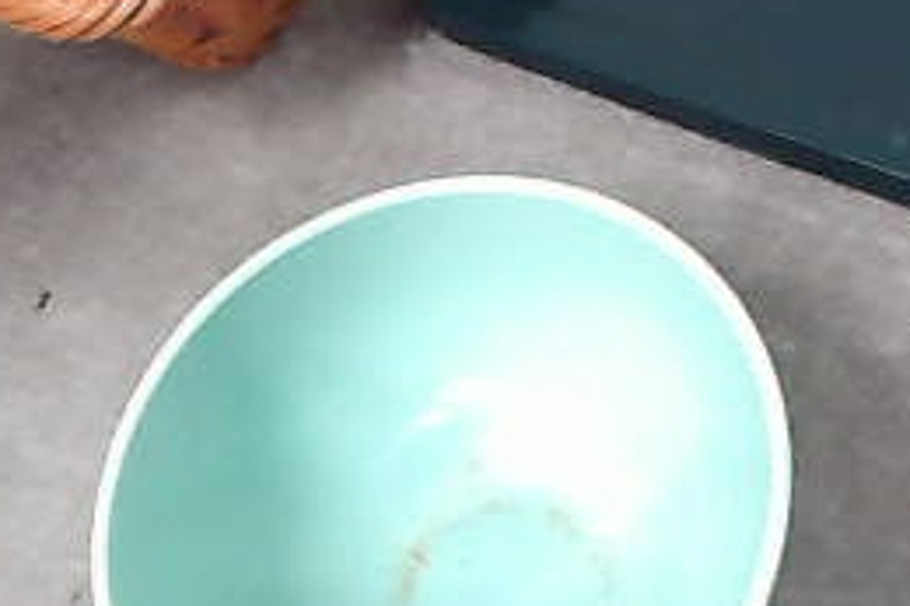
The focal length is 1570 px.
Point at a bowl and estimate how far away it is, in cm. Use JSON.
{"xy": [435, 541], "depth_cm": 31.7}
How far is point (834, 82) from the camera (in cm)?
31.8
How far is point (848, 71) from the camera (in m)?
0.317
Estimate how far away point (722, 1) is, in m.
0.334
